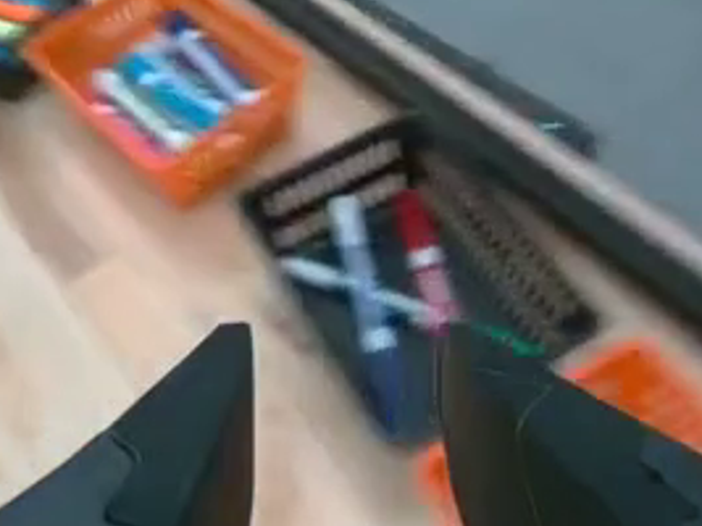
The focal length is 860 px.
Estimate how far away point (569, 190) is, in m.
0.449
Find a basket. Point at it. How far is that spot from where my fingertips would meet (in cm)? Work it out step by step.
Where the fingertips would meet: pixel (345, 348), depth ≈ 10.9 cm
Basket: pixel (93, 38), depth ≈ 55.3 cm
Forward = object depth - fingertip depth = 55.3 - 10.9 = 44.4 cm
Right of the fingertips ≈ -12.0 cm
Down from the fingertips ≈ -12.5 cm
Distance = √(forward² + right² + down²) = √(44.4² + (-12.0)² + (-12.5)²) = 47.7 cm
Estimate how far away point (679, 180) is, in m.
1.473
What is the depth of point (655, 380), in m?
0.341
